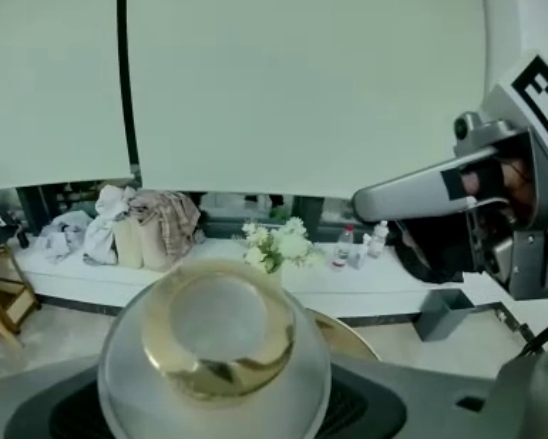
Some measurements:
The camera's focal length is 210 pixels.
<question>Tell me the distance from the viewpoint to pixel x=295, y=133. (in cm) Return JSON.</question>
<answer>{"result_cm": 89.8}</answer>
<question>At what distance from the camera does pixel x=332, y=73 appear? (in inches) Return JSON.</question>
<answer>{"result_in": 32.2}</answer>
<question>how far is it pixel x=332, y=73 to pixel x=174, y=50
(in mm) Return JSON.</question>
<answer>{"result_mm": 622}</answer>
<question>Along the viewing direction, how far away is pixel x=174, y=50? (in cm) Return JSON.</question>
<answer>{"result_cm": 67.7}</answer>
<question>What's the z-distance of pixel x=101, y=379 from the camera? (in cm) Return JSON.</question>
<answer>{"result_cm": 5.5}</answer>
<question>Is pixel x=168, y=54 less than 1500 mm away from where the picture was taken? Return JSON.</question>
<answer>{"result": true}</answer>
